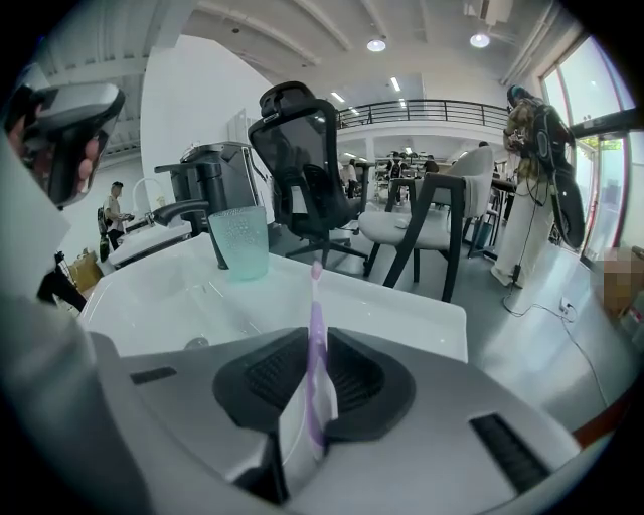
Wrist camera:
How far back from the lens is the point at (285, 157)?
0.672 metres
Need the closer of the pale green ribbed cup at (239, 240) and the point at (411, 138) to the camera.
The pale green ribbed cup at (239, 240)
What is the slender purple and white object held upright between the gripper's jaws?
It appears to be a toothbrush.
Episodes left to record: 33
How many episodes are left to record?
33 episodes
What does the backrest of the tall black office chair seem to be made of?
Black mesh fabric
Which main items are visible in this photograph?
Sink, faucet, cup, toothbrush, chairs, railing, people
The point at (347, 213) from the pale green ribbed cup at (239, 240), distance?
0.733 metres
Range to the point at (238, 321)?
0.144 metres
